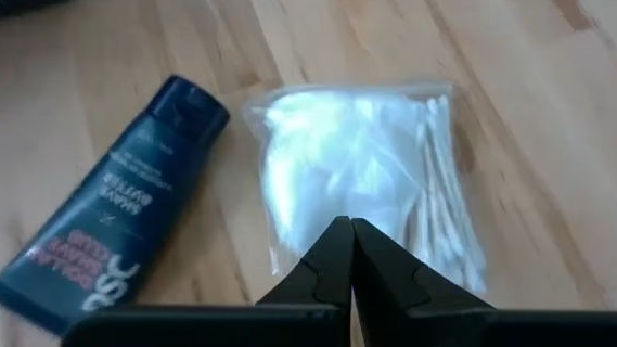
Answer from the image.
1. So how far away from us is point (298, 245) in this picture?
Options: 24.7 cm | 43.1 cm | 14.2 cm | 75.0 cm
14.2 cm
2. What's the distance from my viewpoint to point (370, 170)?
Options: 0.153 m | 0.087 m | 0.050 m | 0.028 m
0.153 m
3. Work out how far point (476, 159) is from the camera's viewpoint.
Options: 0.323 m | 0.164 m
0.164 m
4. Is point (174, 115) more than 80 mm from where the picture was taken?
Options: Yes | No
Yes
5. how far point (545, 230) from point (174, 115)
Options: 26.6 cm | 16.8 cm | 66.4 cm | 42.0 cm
16.8 cm
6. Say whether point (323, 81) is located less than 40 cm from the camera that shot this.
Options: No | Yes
Yes
